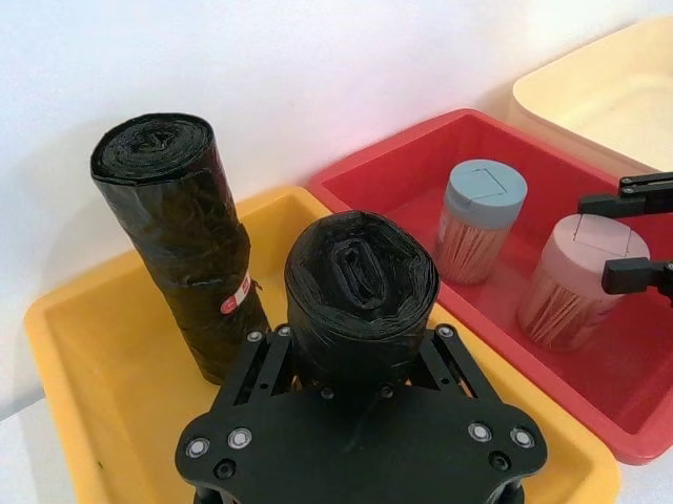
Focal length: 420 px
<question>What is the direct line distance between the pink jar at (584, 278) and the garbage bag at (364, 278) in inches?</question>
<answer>6.9</answer>
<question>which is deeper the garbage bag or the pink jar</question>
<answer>pink jar</answer>
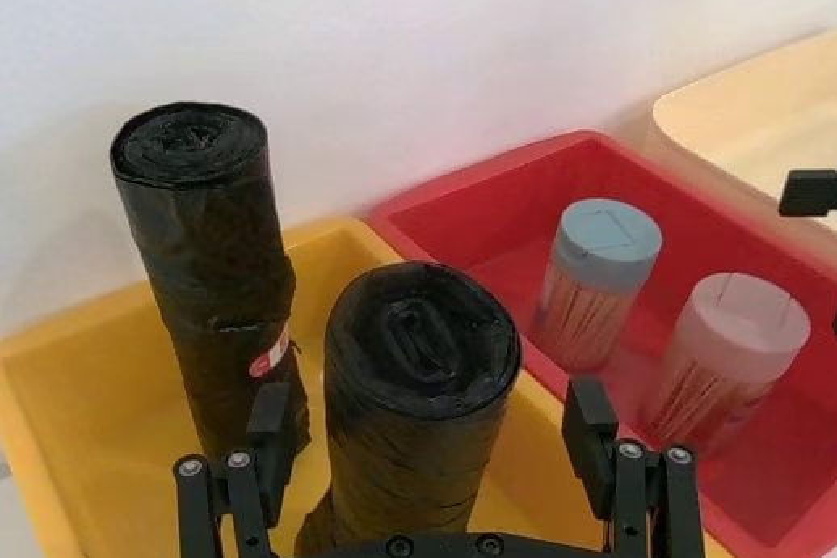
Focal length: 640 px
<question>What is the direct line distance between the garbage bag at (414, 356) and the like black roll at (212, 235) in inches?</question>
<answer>3.3</answer>
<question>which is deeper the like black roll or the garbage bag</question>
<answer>like black roll</answer>
